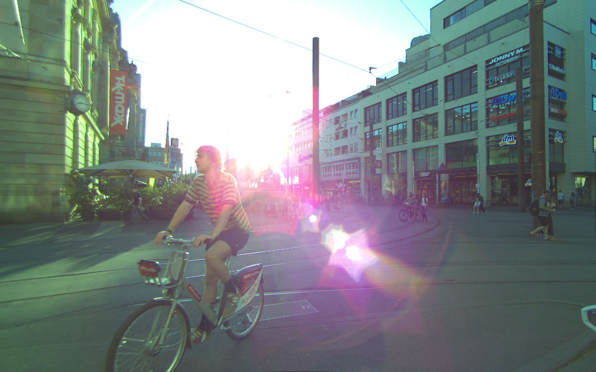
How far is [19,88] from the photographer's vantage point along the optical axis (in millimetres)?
13888

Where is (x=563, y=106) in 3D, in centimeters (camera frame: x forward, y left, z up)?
(3353, -2887, 862)

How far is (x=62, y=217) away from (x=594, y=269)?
18360 millimetres

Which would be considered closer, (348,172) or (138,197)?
(138,197)

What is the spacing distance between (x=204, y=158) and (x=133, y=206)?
530 inches

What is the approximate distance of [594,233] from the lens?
1079 centimetres

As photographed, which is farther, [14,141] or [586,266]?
[14,141]

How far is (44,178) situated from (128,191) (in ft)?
11.9

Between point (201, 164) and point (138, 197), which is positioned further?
point (138, 197)

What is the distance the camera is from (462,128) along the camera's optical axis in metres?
38.6

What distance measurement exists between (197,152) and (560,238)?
38.6ft

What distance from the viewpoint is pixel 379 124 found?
51.9m

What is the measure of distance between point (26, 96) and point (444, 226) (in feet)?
64.2

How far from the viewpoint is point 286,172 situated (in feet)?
243

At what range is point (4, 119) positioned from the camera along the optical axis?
1365 cm

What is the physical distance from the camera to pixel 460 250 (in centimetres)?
777

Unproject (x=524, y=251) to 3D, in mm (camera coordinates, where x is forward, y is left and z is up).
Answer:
(7601, -5578, -1516)

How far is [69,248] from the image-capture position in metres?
8.54

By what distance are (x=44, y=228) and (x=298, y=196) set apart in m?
12.2

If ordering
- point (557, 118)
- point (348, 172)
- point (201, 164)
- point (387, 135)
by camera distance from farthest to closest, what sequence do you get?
point (348, 172) > point (387, 135) > point (557, 118) > point (201, 164)

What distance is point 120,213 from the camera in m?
15.1

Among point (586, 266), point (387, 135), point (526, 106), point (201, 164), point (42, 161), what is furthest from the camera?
point (387, 135)

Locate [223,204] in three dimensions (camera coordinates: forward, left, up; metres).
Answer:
(2.68, 0.68, -0.14)
